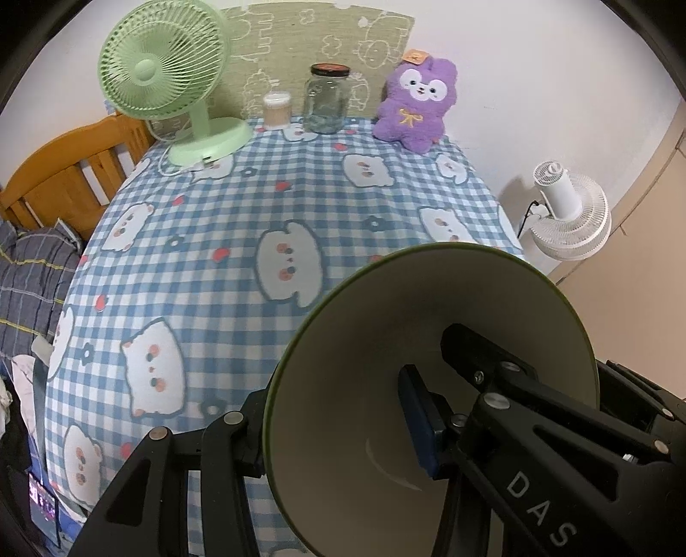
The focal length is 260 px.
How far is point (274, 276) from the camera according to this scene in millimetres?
276

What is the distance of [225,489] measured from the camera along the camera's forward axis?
4.5 cm

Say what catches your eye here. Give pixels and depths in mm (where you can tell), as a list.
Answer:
- olive bowl [357, 378]: 112 mm
- green fan [167, 82]
- checked tablecloth [240, 240]: 293 mm

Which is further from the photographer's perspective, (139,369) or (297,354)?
(139,369)

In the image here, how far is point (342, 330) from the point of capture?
0.093 m

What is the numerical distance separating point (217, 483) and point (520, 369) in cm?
9.6

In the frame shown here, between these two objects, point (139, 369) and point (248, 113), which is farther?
point (248, 113)

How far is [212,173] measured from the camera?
34.8cm

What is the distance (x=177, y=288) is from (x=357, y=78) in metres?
0.515

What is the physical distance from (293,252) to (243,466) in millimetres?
255

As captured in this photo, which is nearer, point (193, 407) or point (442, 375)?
point (442, 375)

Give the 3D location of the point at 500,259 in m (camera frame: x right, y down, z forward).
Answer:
(0.058, -0.015, 0.086)

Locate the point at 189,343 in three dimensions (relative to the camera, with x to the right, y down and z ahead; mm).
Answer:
(-156, 44, 227)

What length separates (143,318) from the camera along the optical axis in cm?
22.9

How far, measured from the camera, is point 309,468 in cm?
8.2

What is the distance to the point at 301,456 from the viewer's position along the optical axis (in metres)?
0.081

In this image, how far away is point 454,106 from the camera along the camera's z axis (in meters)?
0.455

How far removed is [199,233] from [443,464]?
0.341 metres
